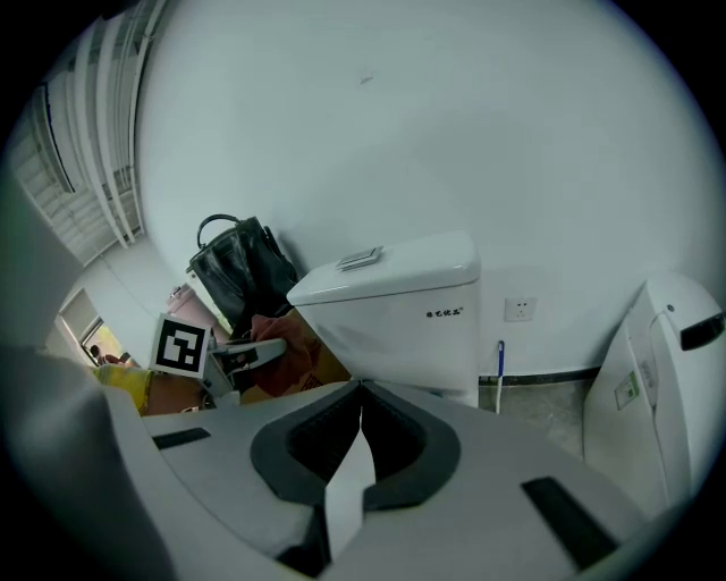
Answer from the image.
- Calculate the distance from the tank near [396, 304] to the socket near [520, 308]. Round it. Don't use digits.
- thirty-nine centimetres
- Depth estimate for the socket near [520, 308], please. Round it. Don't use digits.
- thirty-five centimetres
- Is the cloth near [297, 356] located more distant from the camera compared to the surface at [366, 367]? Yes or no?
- no
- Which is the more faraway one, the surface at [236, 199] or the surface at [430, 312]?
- the surface at [236, 199]
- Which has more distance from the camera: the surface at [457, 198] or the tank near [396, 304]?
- the surface at [457, 198]
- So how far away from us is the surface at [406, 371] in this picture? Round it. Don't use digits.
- thirty-three centimetres
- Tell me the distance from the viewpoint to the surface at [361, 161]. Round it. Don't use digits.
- thirty-one centimetres
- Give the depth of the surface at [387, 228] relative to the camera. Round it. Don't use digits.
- thirty-nine centimetres
